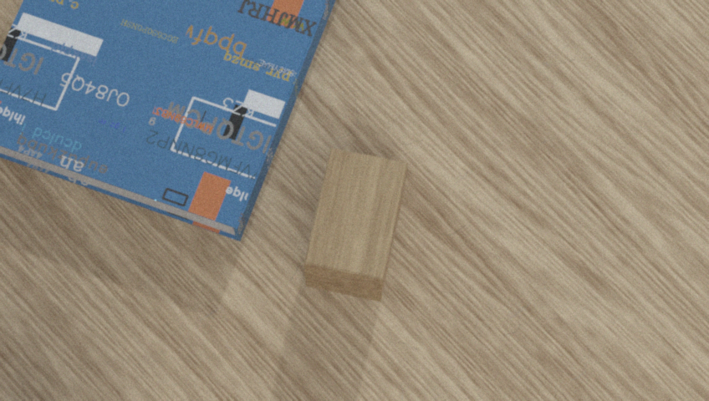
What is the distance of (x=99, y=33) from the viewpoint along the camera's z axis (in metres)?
0.801

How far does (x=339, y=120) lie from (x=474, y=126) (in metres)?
0.071

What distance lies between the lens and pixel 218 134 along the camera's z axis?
0.785 m

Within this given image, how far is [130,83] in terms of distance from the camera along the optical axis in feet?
2.603

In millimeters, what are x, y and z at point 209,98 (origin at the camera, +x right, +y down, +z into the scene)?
(-74, -52, 791)

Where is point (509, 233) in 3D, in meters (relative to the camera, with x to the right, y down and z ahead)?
(0.080, 0.017, 0.796)

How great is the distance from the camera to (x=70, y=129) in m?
0.786

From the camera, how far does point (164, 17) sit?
0.804 meters

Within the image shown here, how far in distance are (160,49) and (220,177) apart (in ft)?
0.251

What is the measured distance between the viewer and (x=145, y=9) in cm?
80.5

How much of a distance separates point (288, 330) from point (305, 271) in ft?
0.132

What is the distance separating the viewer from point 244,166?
78.0cm

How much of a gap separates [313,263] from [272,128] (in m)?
0.083

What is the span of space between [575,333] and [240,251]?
6.88 inches

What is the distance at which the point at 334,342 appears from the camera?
2.555 feet

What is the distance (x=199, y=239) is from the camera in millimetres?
794

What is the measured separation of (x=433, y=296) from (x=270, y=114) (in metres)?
0.124

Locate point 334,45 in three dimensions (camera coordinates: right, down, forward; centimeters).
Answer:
(-1.1, -8.3, 82.6)
